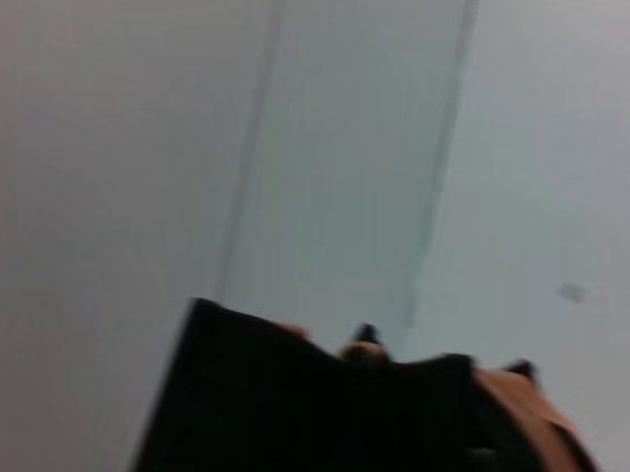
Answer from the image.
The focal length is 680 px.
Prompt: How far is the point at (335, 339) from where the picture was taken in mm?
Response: 867

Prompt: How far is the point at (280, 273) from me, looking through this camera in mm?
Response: 756

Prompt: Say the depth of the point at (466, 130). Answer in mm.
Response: 1012

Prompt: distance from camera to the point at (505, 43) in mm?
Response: 1004

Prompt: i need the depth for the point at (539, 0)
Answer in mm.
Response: 991

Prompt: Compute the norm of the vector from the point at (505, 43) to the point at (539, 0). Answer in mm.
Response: 73

